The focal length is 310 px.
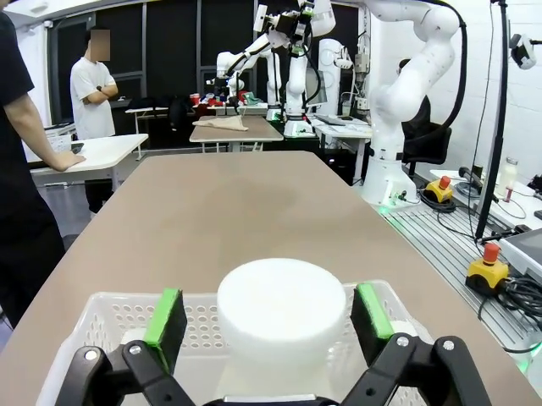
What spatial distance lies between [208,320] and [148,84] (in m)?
4.935

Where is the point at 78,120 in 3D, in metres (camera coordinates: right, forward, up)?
(-1.540, 2.060, 0.705)

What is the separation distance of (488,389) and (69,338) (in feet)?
1.286

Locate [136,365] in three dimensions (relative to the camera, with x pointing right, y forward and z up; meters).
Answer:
(-0.043, 0.084, -0.051)

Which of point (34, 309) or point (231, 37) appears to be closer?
point (34, 309)

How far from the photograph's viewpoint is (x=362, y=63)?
172.84 inches

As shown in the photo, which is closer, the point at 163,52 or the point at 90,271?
the point at 90,271

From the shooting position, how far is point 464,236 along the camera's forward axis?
0.792 metres

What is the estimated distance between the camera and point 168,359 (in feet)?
0.344

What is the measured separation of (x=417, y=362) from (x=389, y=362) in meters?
0.015

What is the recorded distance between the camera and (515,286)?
1.693ft

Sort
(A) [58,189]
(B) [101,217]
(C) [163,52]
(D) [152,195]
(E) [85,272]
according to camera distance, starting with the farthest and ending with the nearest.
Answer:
(C) [163,52] → (A) [58,189] → (D) [152,195] → (B) [101,217] → (E) [85,272]

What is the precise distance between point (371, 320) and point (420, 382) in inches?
1.31

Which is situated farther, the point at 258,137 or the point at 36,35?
the point at 36,35

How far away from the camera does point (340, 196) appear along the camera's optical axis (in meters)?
0.702

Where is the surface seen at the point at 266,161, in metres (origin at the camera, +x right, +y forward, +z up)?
(-0.012, 0.951, 0.145)

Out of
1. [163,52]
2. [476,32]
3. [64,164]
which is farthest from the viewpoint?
[163,52]

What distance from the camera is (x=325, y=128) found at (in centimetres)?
214.3

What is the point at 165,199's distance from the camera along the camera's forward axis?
0.667 meters

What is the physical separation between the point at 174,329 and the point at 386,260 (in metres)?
0.402

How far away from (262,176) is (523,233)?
80.0 cm

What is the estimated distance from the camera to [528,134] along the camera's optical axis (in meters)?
1.815

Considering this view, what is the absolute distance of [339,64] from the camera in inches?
107.56
